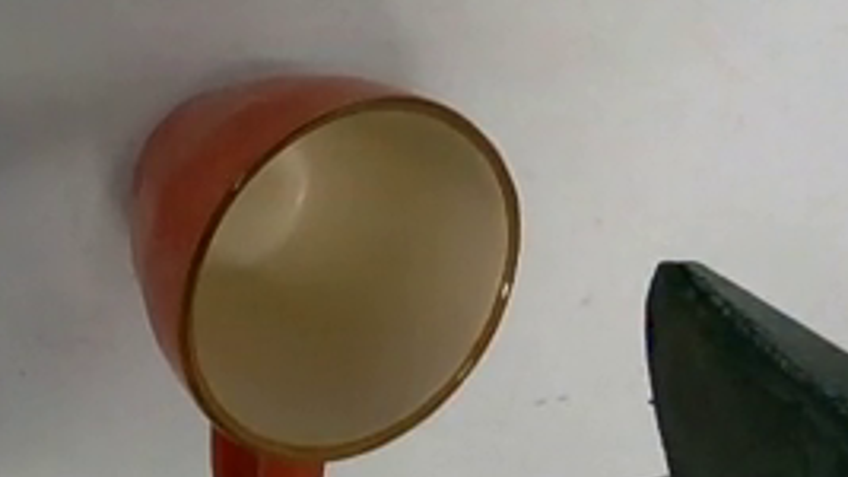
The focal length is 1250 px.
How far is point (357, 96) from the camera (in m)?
0.199
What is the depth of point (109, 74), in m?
0.231
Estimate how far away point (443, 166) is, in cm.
22.0
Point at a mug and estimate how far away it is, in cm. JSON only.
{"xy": [322, 227], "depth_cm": 25.1}
